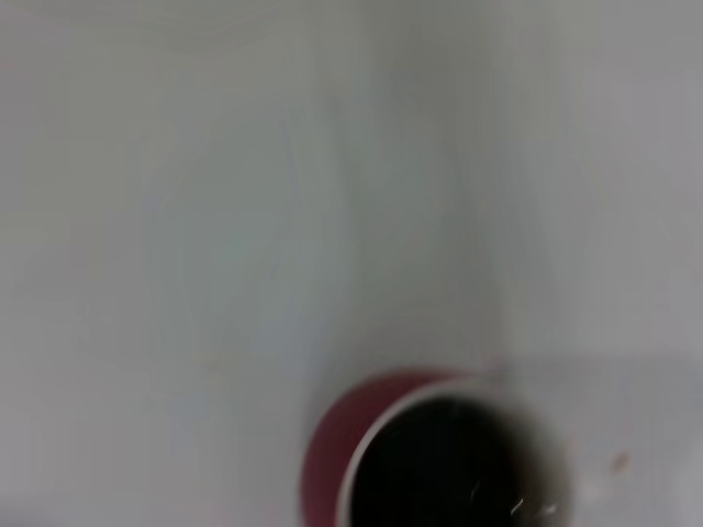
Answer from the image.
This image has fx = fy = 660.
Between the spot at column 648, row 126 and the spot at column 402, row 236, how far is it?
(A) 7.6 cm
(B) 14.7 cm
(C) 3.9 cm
(B)
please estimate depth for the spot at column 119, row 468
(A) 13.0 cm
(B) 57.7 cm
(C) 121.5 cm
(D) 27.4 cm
(D)
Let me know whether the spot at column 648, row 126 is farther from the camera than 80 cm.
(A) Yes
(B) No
(B)
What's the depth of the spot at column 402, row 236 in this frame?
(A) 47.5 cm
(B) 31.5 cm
(B)
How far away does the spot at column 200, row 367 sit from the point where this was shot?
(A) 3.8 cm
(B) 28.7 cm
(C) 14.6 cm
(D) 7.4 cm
(B)
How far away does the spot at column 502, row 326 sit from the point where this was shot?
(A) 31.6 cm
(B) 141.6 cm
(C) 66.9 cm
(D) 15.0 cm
(A)
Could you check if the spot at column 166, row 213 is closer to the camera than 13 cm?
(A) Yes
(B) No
(B)
